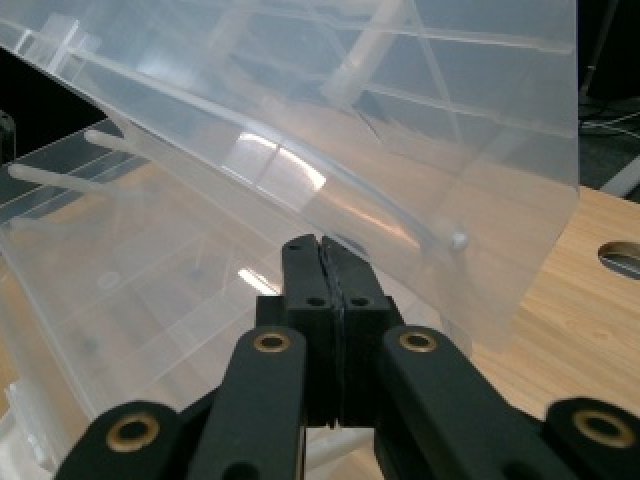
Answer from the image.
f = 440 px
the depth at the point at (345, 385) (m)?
0.079 m

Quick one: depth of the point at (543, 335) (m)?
0.356 m

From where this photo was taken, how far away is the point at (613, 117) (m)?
1.801 m

